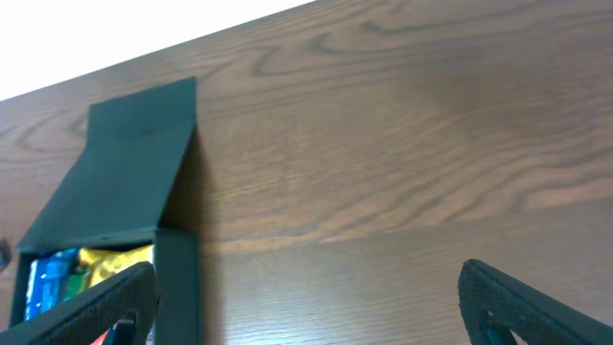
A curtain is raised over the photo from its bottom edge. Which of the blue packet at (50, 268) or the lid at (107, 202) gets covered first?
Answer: the blue packet
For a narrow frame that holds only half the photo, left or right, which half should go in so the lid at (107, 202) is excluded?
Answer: right
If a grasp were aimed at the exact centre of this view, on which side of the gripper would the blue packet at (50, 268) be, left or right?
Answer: left
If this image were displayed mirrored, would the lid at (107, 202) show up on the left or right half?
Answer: right
